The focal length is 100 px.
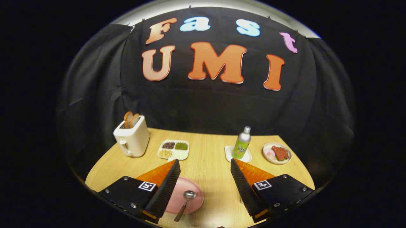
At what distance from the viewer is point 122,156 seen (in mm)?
387

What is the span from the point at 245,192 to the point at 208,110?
0.68 m

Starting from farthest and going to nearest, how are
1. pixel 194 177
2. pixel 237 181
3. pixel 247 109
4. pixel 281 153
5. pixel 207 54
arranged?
pixel 247 109, pixel 207 54, pixel 281 153, pixel 194 177, pixel 237 181

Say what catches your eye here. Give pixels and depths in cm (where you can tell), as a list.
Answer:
- green bottle [241, 144]: 42.3 cm
- white toaster [132, 137]: 36.0 cm
- metal spoon [187, 197]

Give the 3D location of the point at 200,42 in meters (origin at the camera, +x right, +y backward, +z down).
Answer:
(-0.038, -0.515, -0.577)

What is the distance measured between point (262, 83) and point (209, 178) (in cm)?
72.0

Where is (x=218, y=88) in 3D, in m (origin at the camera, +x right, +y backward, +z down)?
(0.086, -0.655, -0.221)

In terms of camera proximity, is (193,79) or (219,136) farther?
(219,136)

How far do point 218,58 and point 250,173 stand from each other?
2.277ft

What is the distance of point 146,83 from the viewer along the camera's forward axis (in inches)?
26.80

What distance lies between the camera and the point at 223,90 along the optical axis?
0.66m

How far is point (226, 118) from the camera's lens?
0.74m

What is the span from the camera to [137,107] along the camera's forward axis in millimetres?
797

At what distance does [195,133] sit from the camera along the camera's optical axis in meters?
0.82

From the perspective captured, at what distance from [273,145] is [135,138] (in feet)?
2.52

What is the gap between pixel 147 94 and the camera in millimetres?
727

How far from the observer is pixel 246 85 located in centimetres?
62.5

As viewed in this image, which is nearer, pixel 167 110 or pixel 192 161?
pixel 192 161
